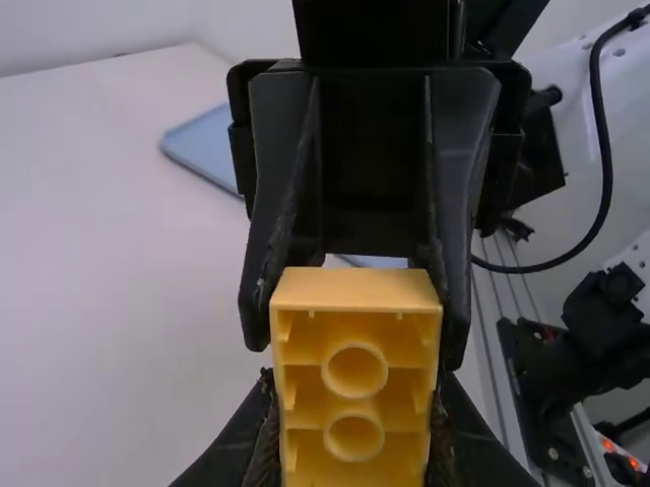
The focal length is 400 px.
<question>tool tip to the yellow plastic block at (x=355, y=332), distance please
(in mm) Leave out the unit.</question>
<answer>30</answer>
